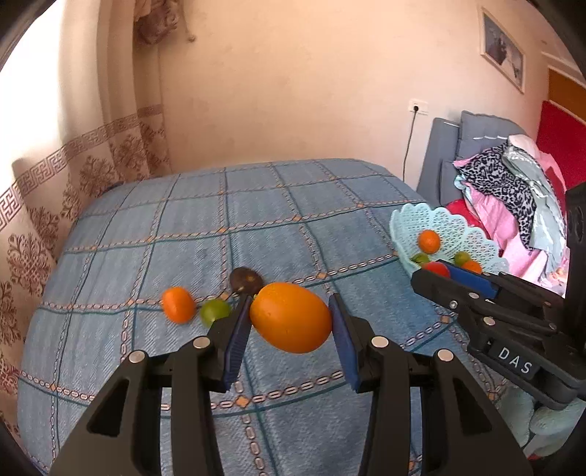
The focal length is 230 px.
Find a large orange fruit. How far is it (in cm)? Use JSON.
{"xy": [288, 314], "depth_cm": 10.3}
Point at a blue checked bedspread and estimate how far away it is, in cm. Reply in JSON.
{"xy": [308, 223], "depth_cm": 37.3}
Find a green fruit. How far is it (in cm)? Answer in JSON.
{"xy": [214, 309], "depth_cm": 21.4}
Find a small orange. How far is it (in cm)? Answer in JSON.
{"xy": [178, 301], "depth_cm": 21.1}
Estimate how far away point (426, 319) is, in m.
0.23
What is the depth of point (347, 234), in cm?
35.2
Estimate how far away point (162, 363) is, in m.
0.07
